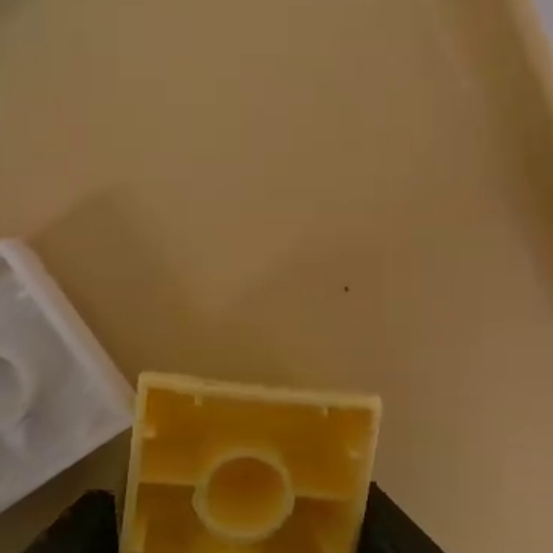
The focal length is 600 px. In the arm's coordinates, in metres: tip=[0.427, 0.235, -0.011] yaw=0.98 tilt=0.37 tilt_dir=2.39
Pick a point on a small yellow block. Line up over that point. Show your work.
Small yellow block: at (249, 426)
Where the gripper would land: (231, 518)
Gap right in the image ≈ 0.002 m
Gap up in the image ≈ 0.019 m
Image right, in the arm's axes = (cos(yaw), sin(yaw)) = (cos(0.98), sin(0.98)) = (0.557, 0.830)
Image up, in the arm's axes = (-sin(yaw), cos(yaw)) = (-0.830, 0.557)
Move = gap right × image right + gap up × image up = 0.002 × (0.557, 0.830) + 0.019 × (-0.830, 0.557) = (-0.015, 0.012) m
New position = tip + move = (0.427, 0.235) + (-0.015, 0.012) = (0.412, 0.247) m
Length of the move = √((-0.015)² + 0.012²) = 0.019 m
Already lined up (within 0.02 m)? 0.019 < 0.02, so yes
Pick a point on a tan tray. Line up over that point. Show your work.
Tan tray: at (338, 161)
Where the gripper would land: (231, 518)
Gap right in the image ≈ 0.018 m
Gap up in the image ≈ 0.057 m
Image right, in the arm's axes = (cos(yaw), sin(yaw)) = (cos(0.98), sin(0.98)) = (0.557, 0.830)
Image up, in the arm's axes = (-sin(yaw), cos(yaw)) = (-0.830, 0.557)
Move = gap right × image right + gap up × image up = 0.018 × (0.557, 0.830) + 0.057 × (-0.830, 0.557) = (-0.037, 0.047) m
New position = tip + move = (0.427, 0.235) + (-0.037, 0.047) = (0.390, 0.282) m
Length of the move = √((-0.037)² + 0.047²) = 0.060 m
Already lined up (within 0.02 m)? 0.060 ≥ 0.02, so no
